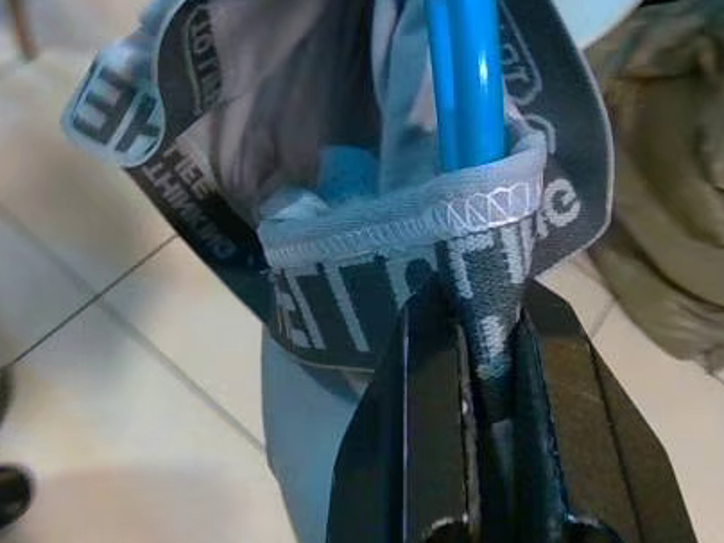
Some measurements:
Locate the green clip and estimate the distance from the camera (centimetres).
I don't see any green clip in this image.

How far into the scene is the spot at pixel (445,257), counting from the camera? (in centimetres) A rough figure will do. Tell me briefly.
About 9 cm.

Depth of the waistband at (384,264) from the viewer? (in centimetres) A rough figure will do. Tell me briefly.
Depth: 10 cm.

Kindly provide the distance between the spot at pixel (527,214) and the spot at pixel (68,396). (in centimetres) A rough figure will do. Tell me briefly.
About 95 cm.

